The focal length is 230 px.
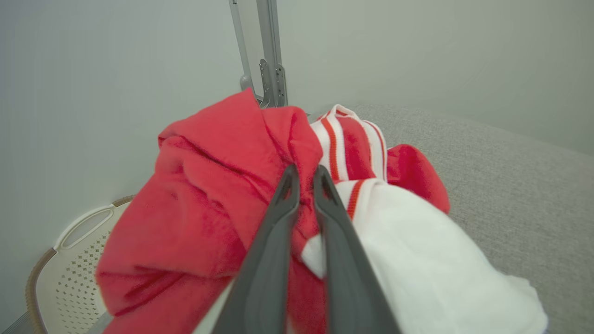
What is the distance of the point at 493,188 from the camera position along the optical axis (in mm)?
199

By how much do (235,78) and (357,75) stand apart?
0.35 metres

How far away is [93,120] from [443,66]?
2.337ft

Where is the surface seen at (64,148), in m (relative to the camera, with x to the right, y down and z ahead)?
(-0.397, -0.021, 0.372)

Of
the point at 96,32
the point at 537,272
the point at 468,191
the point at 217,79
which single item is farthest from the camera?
the point at 217,79

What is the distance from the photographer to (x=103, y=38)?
367mm

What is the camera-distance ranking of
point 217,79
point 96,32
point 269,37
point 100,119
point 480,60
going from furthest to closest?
point 269,37 → point 217,79 → point 480,60 → point 100,119 → point 96,32

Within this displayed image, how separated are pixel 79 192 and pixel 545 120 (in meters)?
0.94

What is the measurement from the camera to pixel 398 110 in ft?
1.07

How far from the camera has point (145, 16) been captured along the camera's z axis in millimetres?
408

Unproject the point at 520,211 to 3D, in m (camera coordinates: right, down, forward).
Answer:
(0.185, 0.042, 0.179)

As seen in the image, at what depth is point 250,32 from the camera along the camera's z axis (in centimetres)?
65.9

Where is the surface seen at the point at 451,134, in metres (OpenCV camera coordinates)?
(0.185, -0.030, 0.266)

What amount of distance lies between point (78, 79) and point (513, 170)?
1.995 feet

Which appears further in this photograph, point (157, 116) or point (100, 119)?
point (157, 116)

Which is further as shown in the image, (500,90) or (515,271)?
(500,90)

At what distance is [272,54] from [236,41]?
0.457 feet

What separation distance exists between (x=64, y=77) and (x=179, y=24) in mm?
234

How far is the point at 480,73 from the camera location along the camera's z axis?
463 millimetres

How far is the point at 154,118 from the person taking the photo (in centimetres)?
49.4

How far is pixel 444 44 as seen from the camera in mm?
470

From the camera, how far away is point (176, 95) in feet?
1.71

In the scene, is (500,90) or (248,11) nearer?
(500,90)
